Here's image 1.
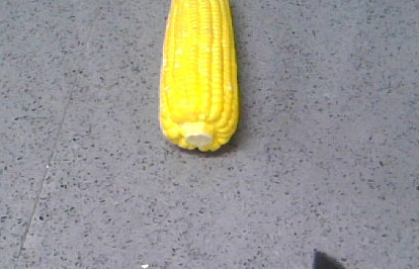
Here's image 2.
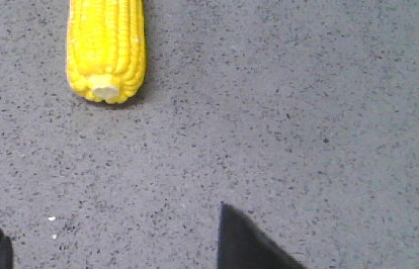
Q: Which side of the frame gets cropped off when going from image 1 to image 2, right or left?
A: Left.
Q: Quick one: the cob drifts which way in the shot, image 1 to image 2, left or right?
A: Left.
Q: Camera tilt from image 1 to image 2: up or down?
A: Down.
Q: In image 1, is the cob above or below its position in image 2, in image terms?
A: Below.
